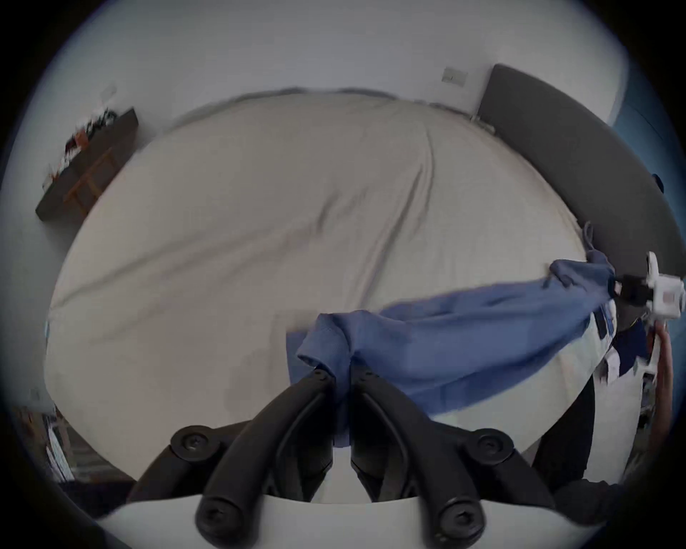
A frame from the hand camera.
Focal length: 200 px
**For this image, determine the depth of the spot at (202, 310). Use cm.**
It's roughly 20.6 centimeters from the lens.

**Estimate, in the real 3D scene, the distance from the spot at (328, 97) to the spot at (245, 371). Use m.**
About 1.001 meters, straight-line.

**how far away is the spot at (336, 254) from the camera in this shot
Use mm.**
258 millimeters, roughly.

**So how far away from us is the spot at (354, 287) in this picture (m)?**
About 0.237 meters.

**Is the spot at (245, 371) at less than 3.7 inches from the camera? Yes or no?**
no

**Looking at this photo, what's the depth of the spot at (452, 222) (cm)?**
About 30.9 centimeters from the camera.

